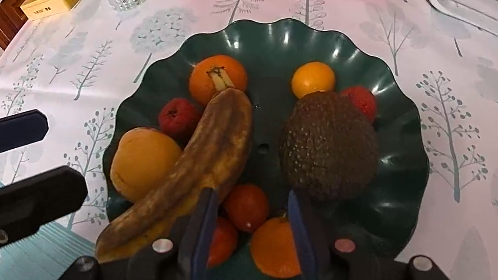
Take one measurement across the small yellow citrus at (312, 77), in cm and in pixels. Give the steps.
Real size: about 3.4 cm
Edge pixels: (291, 83), (333, 73)
Size in the image = sqrt((333 - 291)^2 + (83 - 73)^2) = 43 px
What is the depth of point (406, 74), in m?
0.221
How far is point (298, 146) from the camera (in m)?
0.142
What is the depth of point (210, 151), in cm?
14.1
